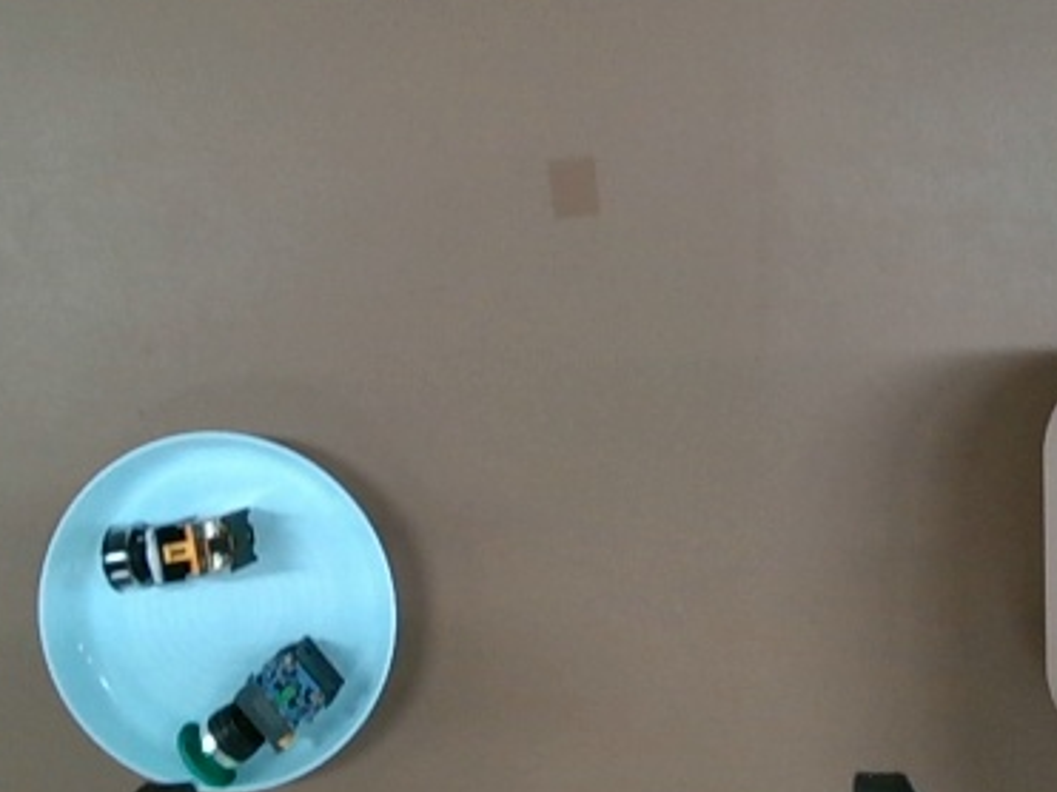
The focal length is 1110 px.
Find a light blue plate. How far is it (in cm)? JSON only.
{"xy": [143, 659], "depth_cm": 57.4}
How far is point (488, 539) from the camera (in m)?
0.566
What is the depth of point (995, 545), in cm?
55.2
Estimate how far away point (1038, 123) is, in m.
0.543
